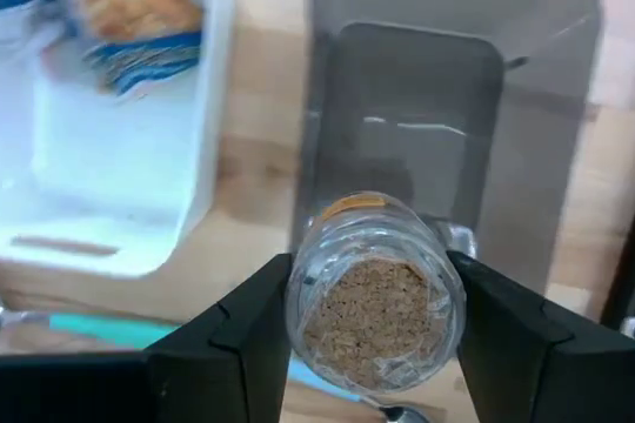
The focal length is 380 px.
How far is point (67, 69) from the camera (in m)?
0.254
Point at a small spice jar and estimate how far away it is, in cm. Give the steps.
Position in the image: (376, 297)
Edges: (306, 361), (436, 238)
Size in pixels = √((436 - 306)² + (361 - 238)²) = 179 px
Actual size ≈ 4.2 cm
Depth = focal length · actual size / size in pixels = 380 · 4.2 / 179 = 8.9 cm
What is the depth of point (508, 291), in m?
0.079
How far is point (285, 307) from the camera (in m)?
0.086
